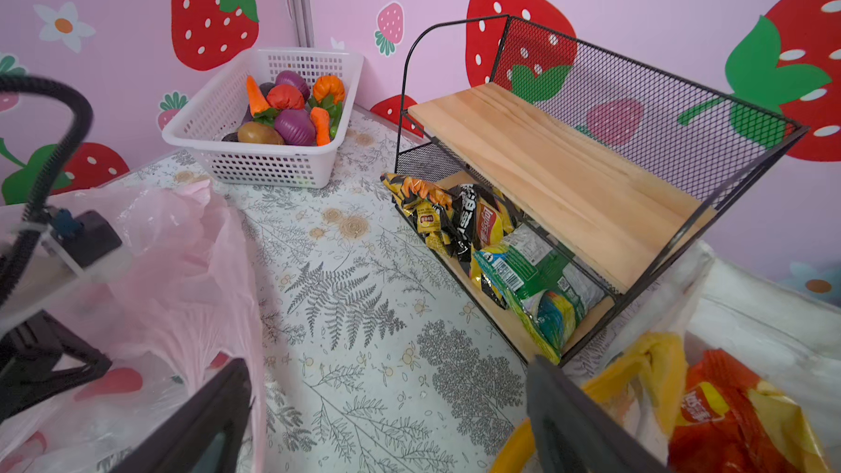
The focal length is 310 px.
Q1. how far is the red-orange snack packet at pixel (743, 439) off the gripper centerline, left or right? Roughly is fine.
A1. Right: 205 mm

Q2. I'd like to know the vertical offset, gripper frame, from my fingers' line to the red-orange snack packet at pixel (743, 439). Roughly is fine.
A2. Down: 108 mm

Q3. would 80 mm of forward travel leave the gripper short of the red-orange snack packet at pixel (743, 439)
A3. No

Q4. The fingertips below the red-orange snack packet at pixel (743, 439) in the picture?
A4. No

